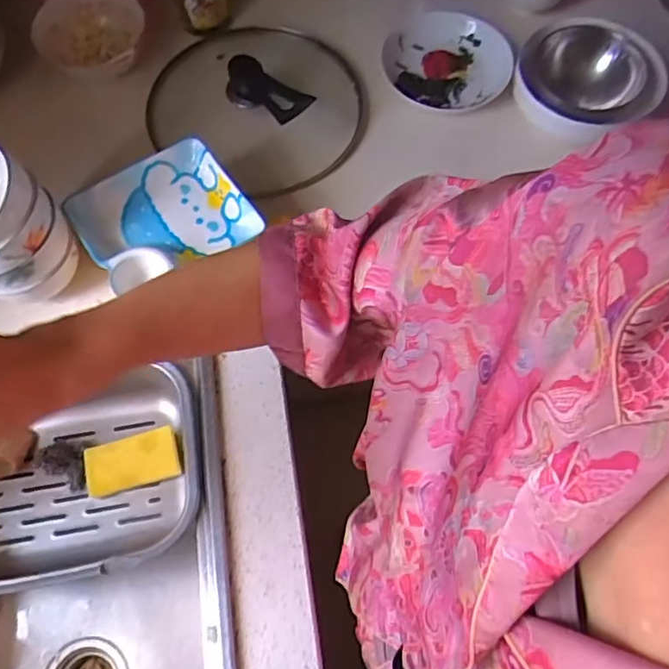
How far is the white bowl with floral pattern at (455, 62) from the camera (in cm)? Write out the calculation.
Opposite edges: (381, 62), (514, 62)
True size ≈ 19.5 cm
Size in the image = 514 - 381 = 133 px
Focal length ≈ 580 px
Depth = focal length · true size / size in the image = 580 · 19.5 / 133 = 85.0 cm
